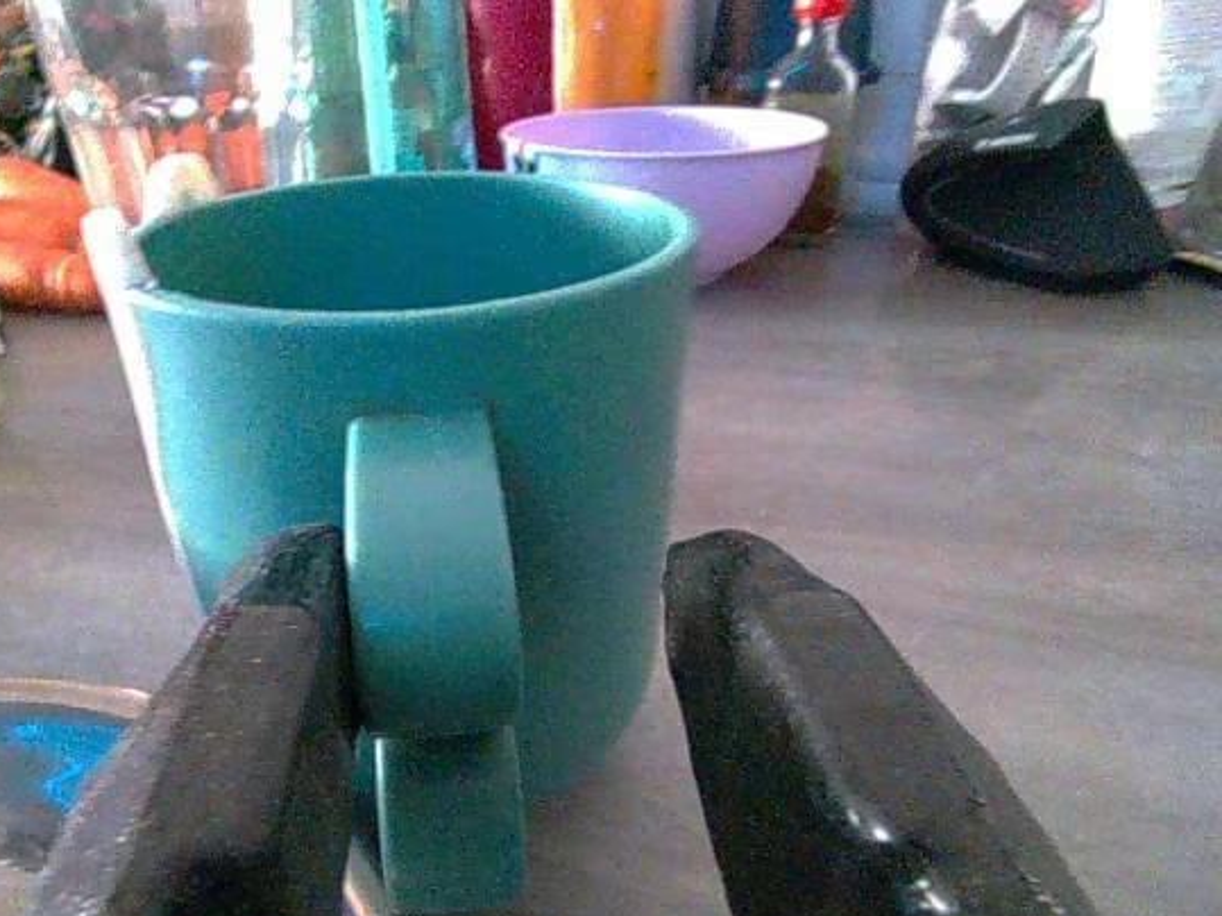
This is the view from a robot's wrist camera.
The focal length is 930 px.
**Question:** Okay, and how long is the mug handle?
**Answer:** 6.1 cm.

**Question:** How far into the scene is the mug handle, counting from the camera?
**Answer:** 8.7 cm.

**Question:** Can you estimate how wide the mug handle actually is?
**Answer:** 1.6 cm.

